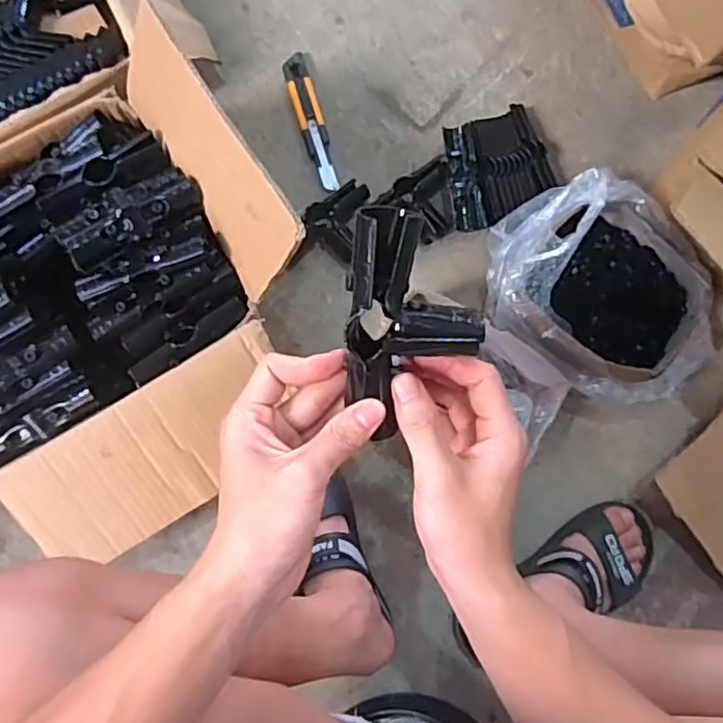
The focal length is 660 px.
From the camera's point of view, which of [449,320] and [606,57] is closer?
[449,320]

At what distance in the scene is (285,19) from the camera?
33.70 inches

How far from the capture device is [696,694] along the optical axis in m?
0.53

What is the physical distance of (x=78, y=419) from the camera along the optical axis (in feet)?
2.12

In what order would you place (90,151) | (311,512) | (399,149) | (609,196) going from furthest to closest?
(399,149) > (609,196) > (90,151) > (311,512)

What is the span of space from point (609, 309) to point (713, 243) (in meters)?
0.17

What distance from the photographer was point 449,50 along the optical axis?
0.86m

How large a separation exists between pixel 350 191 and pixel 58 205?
32.9 cm

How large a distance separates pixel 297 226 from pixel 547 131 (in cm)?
44.5

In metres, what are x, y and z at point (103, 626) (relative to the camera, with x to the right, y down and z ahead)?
(-0.161, 0.166, 0.410)

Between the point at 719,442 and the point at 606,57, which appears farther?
the point at 606,57

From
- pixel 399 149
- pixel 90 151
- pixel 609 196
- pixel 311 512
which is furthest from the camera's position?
pixel 399 149

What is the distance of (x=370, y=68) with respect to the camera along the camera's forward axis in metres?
0.85

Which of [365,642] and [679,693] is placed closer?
[679,693]

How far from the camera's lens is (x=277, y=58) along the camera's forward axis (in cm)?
84.5

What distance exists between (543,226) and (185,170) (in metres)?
0.39

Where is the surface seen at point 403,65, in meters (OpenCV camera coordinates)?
(0.055, -0.384, 0.852)

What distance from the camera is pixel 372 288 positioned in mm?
347

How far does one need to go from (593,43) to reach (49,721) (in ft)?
3.04

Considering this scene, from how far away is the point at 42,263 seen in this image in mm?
632

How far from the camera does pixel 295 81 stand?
33.03 inches

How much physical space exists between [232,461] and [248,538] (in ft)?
0.14

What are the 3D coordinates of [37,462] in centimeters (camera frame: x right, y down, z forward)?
(-31.6, 9.9, 64.1)
